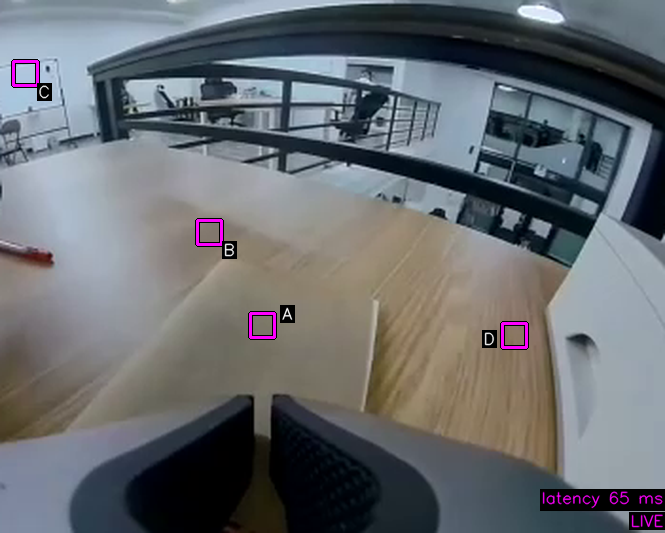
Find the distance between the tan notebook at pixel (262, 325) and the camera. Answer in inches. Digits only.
5.9
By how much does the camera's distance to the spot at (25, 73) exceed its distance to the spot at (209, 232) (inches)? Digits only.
85.9
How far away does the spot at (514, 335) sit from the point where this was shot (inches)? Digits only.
7.5
